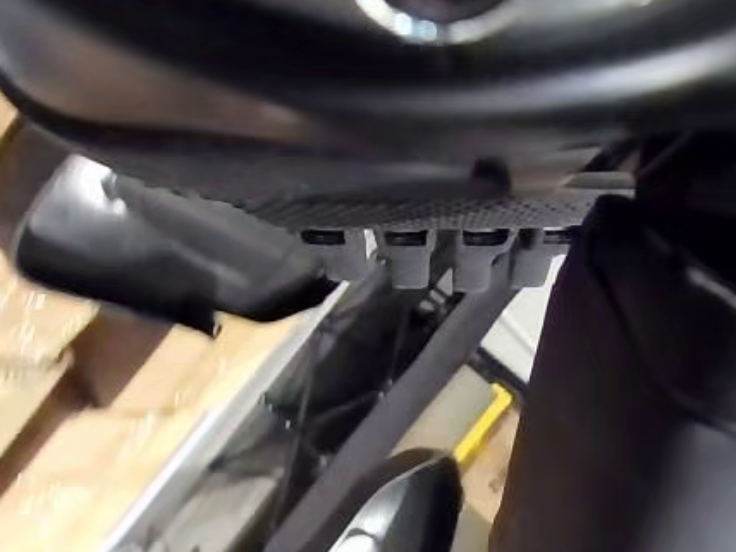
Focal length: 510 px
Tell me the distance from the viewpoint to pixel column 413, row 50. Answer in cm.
4.4
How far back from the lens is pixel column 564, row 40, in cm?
4.2
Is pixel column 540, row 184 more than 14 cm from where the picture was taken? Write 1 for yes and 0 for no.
0
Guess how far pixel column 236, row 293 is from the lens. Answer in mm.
487
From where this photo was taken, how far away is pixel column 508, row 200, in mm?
66
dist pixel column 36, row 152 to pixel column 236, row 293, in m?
0.219
